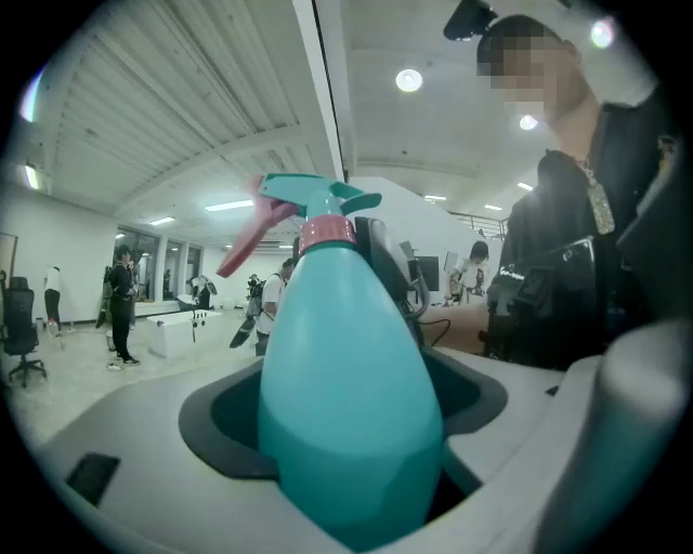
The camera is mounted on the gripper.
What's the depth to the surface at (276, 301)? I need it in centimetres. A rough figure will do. Close to 133 centimetres.
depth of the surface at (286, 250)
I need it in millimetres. The surface at (286, 250) sits about 4693 millimetres away.
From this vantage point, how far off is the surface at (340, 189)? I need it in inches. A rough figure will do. Looks like 6 inches.
